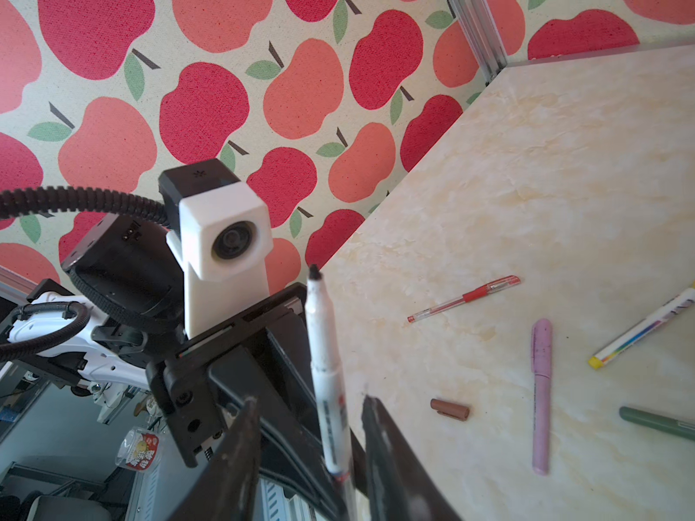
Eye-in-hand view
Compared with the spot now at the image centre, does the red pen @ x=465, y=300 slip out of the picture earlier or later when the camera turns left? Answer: earlier
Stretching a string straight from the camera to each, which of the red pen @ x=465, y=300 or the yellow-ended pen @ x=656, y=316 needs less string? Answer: the yellow-ended pen
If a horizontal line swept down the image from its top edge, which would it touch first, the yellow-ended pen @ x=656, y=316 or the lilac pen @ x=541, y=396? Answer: the yellow-ended pen
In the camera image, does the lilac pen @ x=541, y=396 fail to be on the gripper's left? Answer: yes
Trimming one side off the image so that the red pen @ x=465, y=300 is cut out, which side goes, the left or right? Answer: right
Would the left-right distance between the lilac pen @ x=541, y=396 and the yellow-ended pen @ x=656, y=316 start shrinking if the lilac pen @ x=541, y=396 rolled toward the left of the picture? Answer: no
